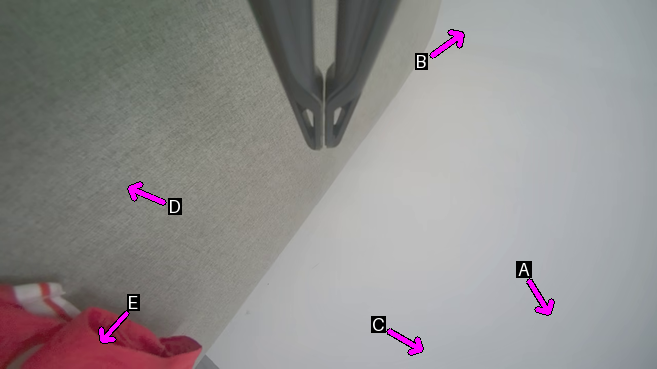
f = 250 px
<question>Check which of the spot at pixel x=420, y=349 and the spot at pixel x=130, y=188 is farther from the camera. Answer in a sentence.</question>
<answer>It's the spot at pixel x=420, y=349.</answer>
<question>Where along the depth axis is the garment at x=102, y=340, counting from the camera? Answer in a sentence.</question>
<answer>I'd say 13.0 centimeters.</answer>
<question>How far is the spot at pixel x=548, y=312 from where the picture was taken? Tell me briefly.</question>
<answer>About 44.2 centimeters from the camera.</answer>
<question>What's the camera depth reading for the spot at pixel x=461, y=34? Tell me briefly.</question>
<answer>92.2 centimeters from the camera.</answer>
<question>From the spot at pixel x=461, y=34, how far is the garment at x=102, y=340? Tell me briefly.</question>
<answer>About 119.4 centimeters, straight-line.</answer>
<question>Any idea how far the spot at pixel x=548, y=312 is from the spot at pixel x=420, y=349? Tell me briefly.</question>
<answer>Just about 24.5 centimeters.</answer>
